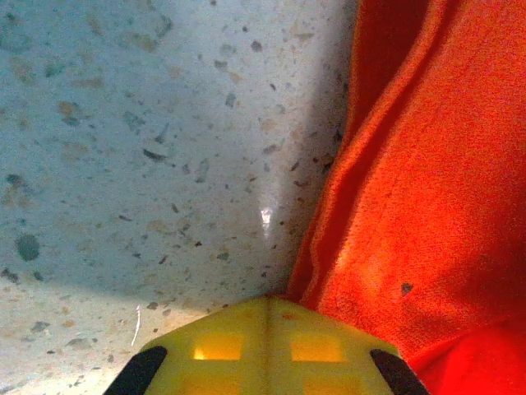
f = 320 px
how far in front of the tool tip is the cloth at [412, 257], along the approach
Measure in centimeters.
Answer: 2.1 cm
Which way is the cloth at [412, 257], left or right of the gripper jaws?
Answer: Right
